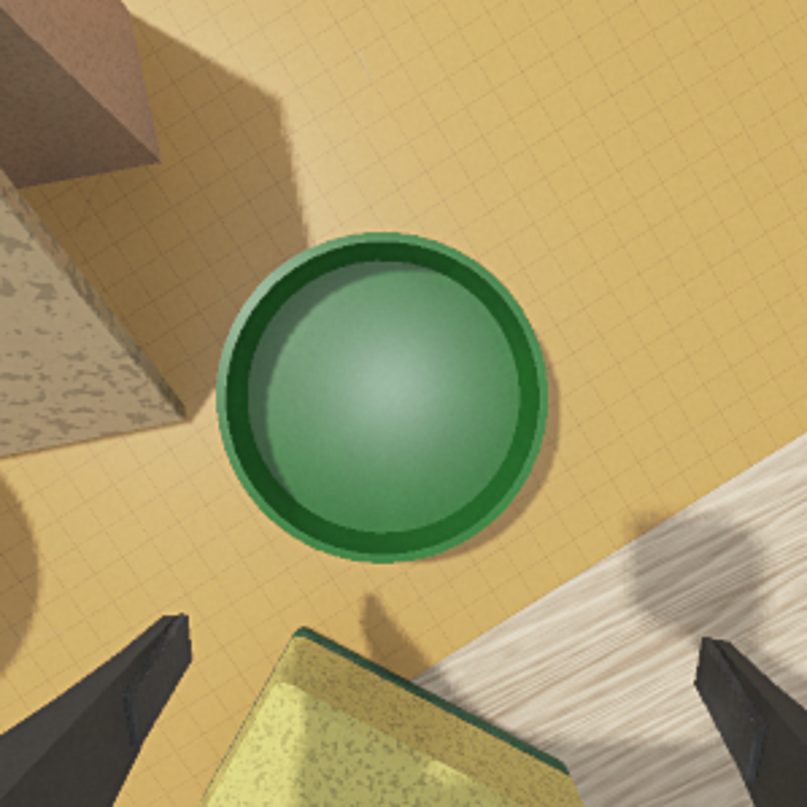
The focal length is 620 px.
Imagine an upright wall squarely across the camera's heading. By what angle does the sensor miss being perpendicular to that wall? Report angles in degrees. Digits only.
2

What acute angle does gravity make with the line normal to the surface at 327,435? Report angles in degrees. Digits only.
0

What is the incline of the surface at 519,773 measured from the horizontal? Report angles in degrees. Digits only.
90

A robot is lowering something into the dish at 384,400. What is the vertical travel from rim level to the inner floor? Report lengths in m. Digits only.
0.017

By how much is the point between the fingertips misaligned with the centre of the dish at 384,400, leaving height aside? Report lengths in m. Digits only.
0.041

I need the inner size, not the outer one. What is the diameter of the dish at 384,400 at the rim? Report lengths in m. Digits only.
0.079

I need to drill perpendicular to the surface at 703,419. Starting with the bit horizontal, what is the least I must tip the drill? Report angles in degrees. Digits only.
90

